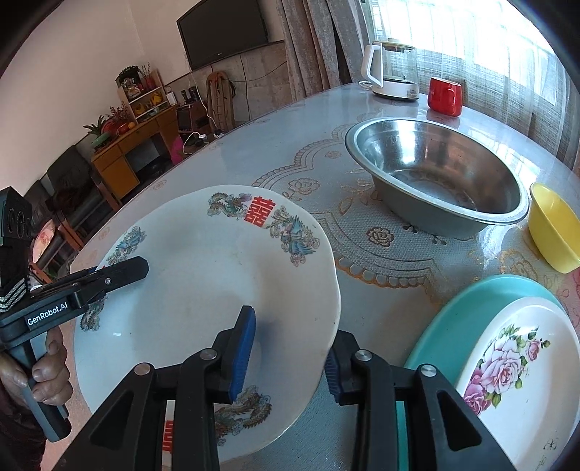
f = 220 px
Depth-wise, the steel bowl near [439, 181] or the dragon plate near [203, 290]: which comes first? It looks like the dragon plate is nearer.
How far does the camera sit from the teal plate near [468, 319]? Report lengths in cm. It's roughly 9.7 cm from the lens.
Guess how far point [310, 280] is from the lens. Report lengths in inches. Close to 4.6 in.
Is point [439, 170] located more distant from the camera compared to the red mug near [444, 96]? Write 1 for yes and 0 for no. 0
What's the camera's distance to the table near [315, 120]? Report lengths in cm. Roughly 35.2 cm from the viewpoint.
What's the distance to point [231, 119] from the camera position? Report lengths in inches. It's about 59.5 in away.
